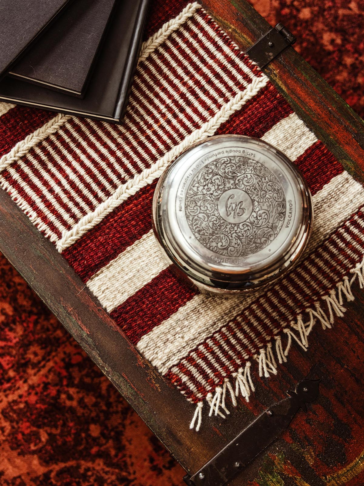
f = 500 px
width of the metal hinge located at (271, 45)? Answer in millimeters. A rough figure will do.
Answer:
18 millimeters
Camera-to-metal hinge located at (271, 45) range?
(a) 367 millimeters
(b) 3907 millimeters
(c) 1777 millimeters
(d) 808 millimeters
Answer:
a
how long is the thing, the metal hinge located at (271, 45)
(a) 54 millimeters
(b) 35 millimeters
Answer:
b
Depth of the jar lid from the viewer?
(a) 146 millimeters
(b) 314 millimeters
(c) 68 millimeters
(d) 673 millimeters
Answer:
b
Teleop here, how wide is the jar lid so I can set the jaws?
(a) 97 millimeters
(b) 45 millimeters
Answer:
a
